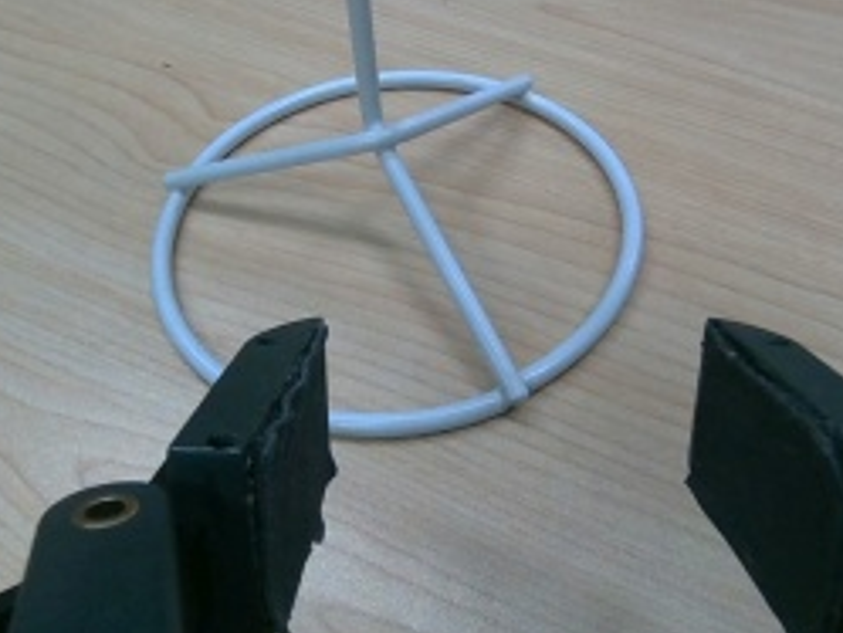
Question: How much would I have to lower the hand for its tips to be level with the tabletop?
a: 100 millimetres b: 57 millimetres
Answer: b

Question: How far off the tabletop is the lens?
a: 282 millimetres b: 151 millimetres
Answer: b

